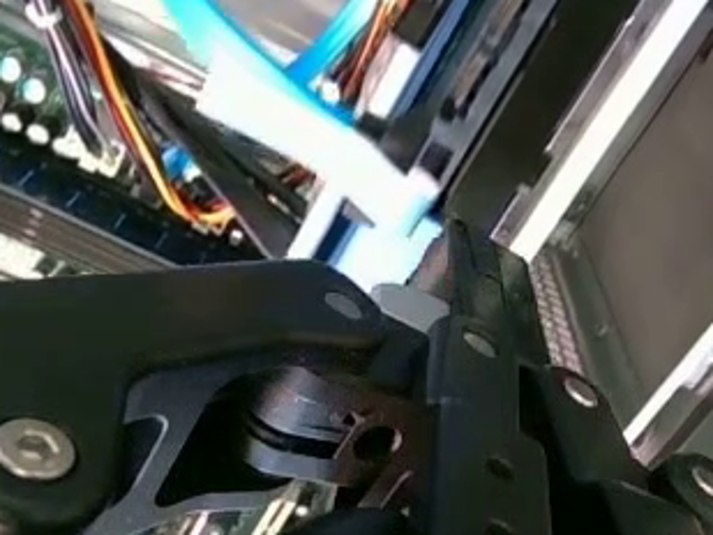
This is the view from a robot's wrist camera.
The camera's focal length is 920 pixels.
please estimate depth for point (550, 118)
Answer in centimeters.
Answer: 17.7 centimeters
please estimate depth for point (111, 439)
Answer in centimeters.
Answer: 7.7 centimeters
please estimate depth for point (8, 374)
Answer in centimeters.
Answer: 7.8 centimeters
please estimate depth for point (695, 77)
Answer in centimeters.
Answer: 29.9 centimeters
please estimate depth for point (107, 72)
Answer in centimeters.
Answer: 26.0 centimeters
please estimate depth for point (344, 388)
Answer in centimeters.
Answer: 10.9 centimeters
